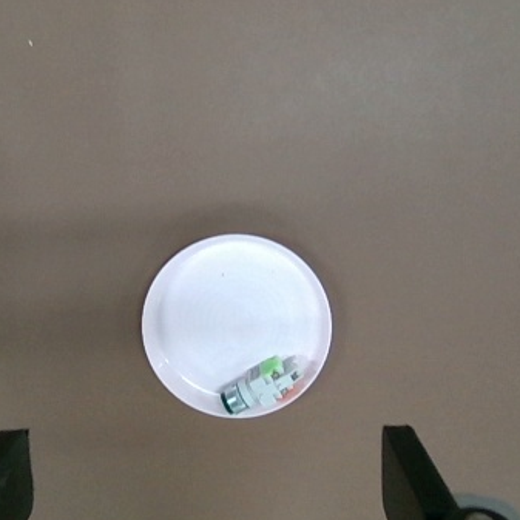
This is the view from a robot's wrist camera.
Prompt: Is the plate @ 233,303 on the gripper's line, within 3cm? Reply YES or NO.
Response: NO

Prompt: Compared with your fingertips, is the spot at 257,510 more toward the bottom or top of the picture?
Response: bottom

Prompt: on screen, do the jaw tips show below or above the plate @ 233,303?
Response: below

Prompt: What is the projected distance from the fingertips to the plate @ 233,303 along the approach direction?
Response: 16.7in

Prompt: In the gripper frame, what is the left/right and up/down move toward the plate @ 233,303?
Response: 0.1in right and 2.8in down

